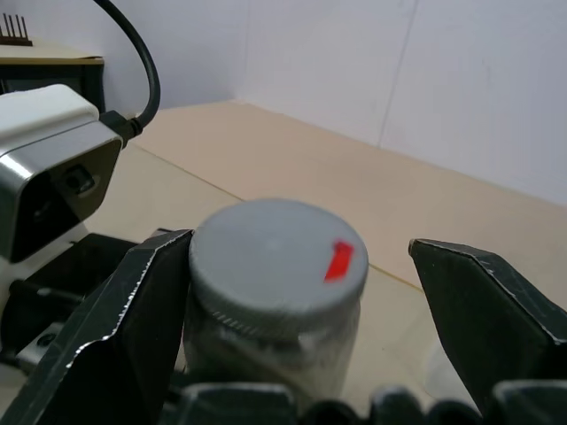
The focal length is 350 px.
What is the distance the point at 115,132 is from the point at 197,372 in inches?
3.81

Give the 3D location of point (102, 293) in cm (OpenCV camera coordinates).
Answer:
(-3.2, 1.5, 6.4)

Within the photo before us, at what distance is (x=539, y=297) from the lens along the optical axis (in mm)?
63

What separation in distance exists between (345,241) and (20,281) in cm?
11.4

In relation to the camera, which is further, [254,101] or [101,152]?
[254,101]

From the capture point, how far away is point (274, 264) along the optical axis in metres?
0.08

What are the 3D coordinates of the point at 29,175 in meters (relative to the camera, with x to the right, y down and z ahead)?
(-0.068, -0.009, 0.094)

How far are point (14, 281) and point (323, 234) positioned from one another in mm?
110

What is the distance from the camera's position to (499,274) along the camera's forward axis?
0.226 feet

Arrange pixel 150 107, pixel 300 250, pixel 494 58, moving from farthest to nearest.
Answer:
1. pixel 494 58
2. pixel 150 107
3. pixel 300 250

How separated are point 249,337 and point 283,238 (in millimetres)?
28

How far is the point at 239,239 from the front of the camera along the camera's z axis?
3.57 inches

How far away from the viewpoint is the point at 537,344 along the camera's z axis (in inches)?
2.27

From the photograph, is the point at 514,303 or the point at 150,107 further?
the point at 150,107

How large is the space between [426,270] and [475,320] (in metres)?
0.02

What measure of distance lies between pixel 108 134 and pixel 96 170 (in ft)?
0.04

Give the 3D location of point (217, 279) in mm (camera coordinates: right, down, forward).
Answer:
(-14, 15, 78)

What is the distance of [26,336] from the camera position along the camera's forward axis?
0.383 ft

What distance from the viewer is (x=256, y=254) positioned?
3.39 inches

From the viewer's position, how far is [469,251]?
0.256 feet

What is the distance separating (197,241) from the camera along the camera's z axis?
0.09m

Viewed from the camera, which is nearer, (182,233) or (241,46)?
(182,233)

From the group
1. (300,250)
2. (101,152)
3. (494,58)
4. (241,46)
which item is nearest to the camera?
(300,250)
